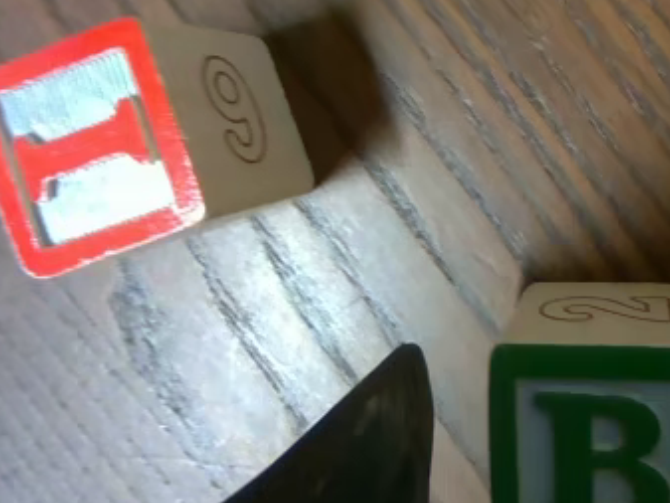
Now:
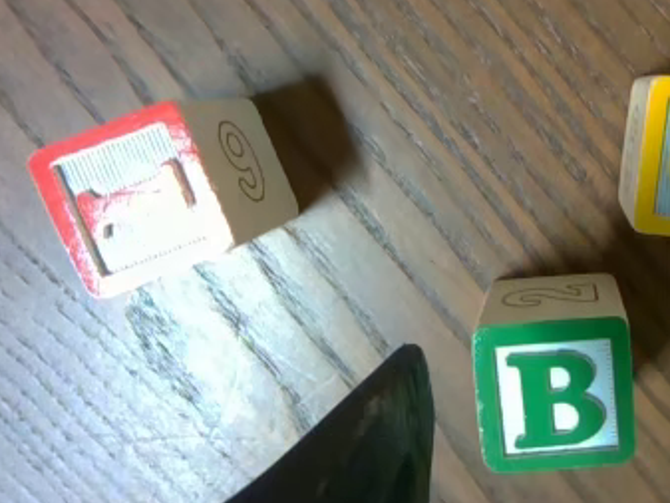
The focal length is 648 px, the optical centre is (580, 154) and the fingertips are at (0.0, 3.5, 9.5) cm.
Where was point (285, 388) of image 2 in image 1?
[289, 408]
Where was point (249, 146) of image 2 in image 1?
[248, 92]
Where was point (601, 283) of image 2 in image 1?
out of view
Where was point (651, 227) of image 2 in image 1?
out of view
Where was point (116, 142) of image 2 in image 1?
[65, 71]
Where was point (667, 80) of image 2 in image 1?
out of view
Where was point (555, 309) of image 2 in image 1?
[611, 328]
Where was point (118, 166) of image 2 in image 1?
[66, 102]
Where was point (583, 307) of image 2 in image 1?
[651, 330]
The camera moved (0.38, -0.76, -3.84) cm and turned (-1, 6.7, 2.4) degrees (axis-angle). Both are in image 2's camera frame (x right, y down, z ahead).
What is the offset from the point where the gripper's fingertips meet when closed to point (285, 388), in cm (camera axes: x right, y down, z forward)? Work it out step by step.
Match in image 1: (289, 408)
Lens distortion: small
With the camera's turn undone = (289, 408) rotated by (1, -6.7, -2.4) degrees = (207, 424)
Shift in x = 207 - 285 = -78 px
Pixels from centre = 207 - 580 = -373 px
Depth = (focal length * move right - pixels from centre * move ahead) / shift = (648 * 0.38 - (-373) * (-3.84)) / (-78) = (246.24 - 1432.32) / (-78) = -1186.08 / (-78) = 15.2 cm
Right of the camera = (x - centre x) * depth / focal length = (285 - 580) * 15.2 / 648 = -6.9 cm
Down from the camera = (y - centre y) * depth / focal length = (388 - 154) * 15.2 / 648 = 5.5 cm
From the fingertips = (right, down, depth) - fingertips = (-6.9, 5.5, 15.2) - (0.0, 3.5, 9.5) = (-6.9, 2.0, 5.7) cm
Would the fingertips close on that exact spot? no
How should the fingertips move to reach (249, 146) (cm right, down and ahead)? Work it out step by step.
Match in image 1: (248, 92)
Lens distortion: small
With the camera's turn undone = (248, 92) rotated by (1, -6.7, -2.4) degrees = (142, 92)
Shift in x = 142 - 249 = -107 px
Pixels from centre = 142 - 580 = -438 px
Depth = (focal length * move right - pixels from centre * move ahead) / shift = (648 * 0.38 - (-438) * (-3.84)) / (-107) = (246.24 - 1681.92) / (-107) = -1435.68 / (-107) = 13.4 cm
Right of the camera = (x - centre x) * depth / focal length = (249 - 580) * 13.4 / 648 = -6.8 cm
Down from the camera = (y - centre y) * depth / focal length = (146 - 154) * 13.4 / 648 = -0.2 cm
From the fingertips = (right, down, depth) - fingertips = (-6.8, -0.2, 13.4) - (0.0, 3.5, 9.5) = (-6.8, -3.7, 3.9) cm
Would the fingertips close on that exact spot? no
